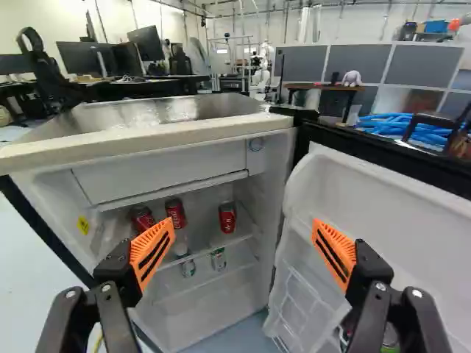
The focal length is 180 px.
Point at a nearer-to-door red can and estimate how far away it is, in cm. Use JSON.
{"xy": [227, 218], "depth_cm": 56.1}
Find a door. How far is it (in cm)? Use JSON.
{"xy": [368, 202], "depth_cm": 26.4}
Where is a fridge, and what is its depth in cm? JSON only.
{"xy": [170, 137], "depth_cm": 25.4}
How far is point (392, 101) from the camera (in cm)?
268.7
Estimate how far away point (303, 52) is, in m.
2.71
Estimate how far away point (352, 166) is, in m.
0.25
